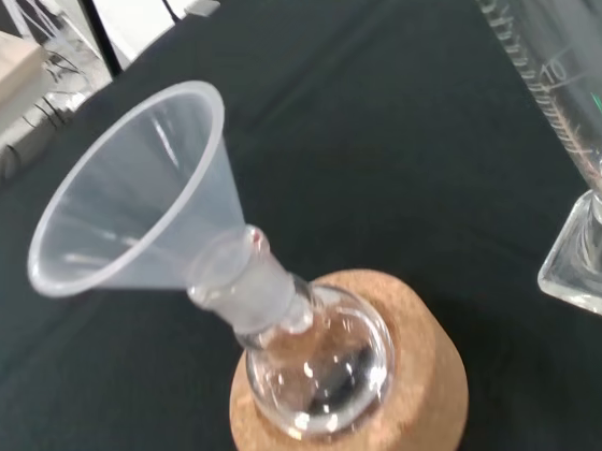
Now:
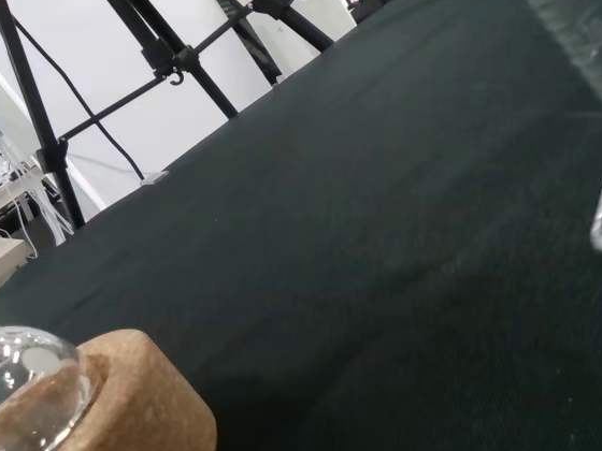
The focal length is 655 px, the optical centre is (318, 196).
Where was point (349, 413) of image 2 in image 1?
[583, 355]
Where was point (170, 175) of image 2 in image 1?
[226, 9]
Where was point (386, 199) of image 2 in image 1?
[543, 132]
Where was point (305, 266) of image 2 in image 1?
[476, 193]
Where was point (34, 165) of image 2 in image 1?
out of view
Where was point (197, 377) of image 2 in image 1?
hidden
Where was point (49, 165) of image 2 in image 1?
out of view
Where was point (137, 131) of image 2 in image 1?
out of view
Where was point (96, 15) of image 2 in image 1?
out of view
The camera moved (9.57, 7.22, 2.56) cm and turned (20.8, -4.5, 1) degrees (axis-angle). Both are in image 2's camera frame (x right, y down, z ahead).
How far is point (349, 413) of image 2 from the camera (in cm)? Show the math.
In image 1: (583, 355)
Lens distortion: small
Without the rotation = (583, 355) rotated by (-20.8, 4.5, -1) degrees = (707, 652)
Disparity in x = 707 − 349 = 358 px
Pixels from centre = 707 − 318 = 389 px
Depth = (focal length × move right − pixels from centre × move ahead) / disparity = (655 × 9.57 − 389 × 2.56) / 358 = (6268.35 − 995.84) / 358 = 5272.51 / 358 = 14.7 cm
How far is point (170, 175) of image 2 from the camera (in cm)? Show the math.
In image 1: (226, 9)
Lens distortion: small
Without the rotation = (226, 9) rotated by (-20.8, 4.5, -1) degrees = (280, 253)
Disparity in x = 280 − 170 = 110 px
Pixels from centre = 280 − 318 = -38 px
Depth = (focal length × move right − pixels from centre × move ahead) / disparity = (655 × 9.57 − (-38) × 2.56) / 110 = (6268.35 − (-97.28)) / 110 = 6365.63 / 110 = 57.9 cm
